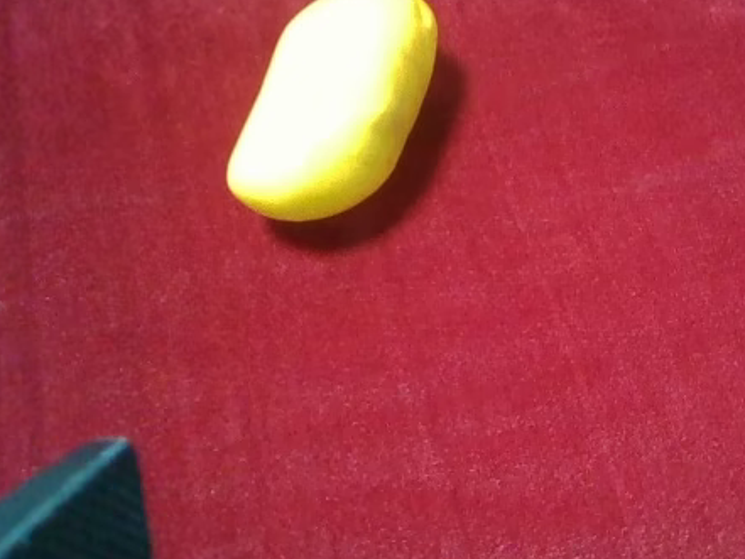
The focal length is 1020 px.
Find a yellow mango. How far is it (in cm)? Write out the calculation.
Location: (340, 98)
Endpoints: (266, 73), (410, 132)
Apparent span = sqrt((410 - 266)^2 + (132 - 73)^2) = 156 px
Physical span ≈ 6.2 cm
Depth = focal length * physical span / apparent span = 1020 * 6.2 / 156 = 40.5 cm
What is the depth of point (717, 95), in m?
0.477
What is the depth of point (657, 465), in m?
0.382
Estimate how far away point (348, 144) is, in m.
0.403
